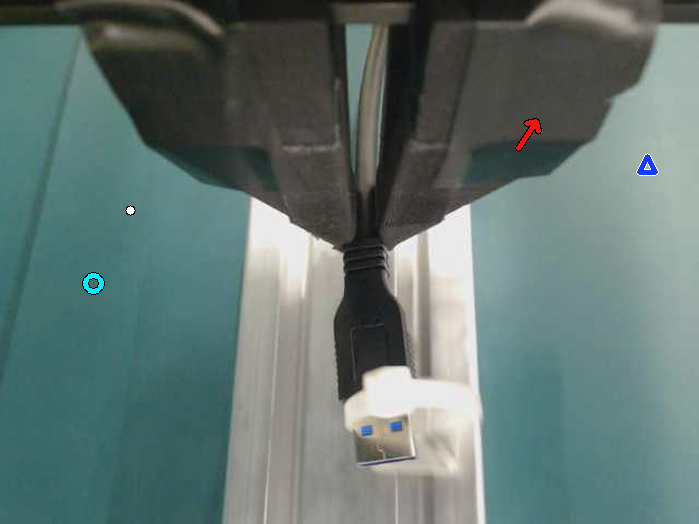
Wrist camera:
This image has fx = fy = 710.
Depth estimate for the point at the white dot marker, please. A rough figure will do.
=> Estimated at 9 in.
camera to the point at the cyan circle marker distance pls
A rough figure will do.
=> 9 in.
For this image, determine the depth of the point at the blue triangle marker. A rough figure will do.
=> 8 in from the camera.
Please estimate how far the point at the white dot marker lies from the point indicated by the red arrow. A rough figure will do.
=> I get 8 in.
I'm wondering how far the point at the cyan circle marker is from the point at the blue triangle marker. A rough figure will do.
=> They're about 7 in apart.
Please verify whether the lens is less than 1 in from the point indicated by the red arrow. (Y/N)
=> N
